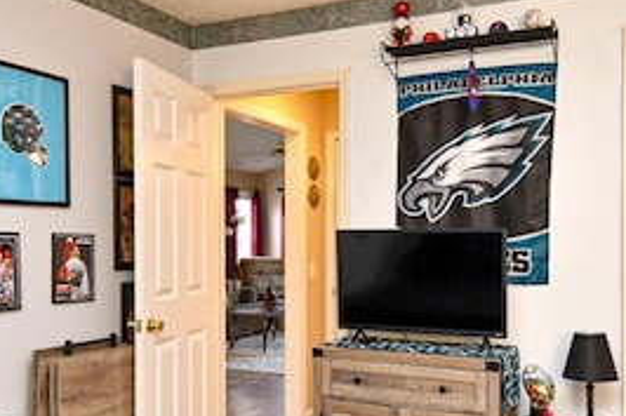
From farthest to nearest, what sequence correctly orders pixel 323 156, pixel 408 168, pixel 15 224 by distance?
1. pixel 323 156
2. pixel 408 168
3. pixel 15 224

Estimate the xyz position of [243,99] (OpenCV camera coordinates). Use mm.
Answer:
(-416, -634, 4038)

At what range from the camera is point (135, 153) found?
3015mm

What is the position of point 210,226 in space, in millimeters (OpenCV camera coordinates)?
(-578, 116, 3741)

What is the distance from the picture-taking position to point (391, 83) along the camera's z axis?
3.41m

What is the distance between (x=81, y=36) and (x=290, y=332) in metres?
2.63

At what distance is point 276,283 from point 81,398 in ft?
23.7

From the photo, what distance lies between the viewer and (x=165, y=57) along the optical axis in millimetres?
3770

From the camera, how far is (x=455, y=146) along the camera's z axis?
3.23 meters

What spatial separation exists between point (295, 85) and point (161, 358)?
5.28 ft

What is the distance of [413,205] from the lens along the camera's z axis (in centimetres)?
331

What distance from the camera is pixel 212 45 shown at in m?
3.92

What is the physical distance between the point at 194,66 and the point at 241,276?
633 cm

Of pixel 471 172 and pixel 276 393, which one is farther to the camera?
pixel 276 393

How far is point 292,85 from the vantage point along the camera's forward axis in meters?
3.66

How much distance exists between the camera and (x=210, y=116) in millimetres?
3787

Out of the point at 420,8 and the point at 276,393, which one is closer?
the point at 420,8

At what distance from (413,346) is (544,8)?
5.43 ft

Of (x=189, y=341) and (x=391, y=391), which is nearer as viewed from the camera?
(x=391, y=391)

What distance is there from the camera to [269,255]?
11.5 m

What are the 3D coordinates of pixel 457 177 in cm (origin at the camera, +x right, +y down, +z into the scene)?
(70, -14, 321)

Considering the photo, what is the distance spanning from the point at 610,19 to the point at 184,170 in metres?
2.11

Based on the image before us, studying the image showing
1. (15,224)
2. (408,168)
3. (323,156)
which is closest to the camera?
(15,224)
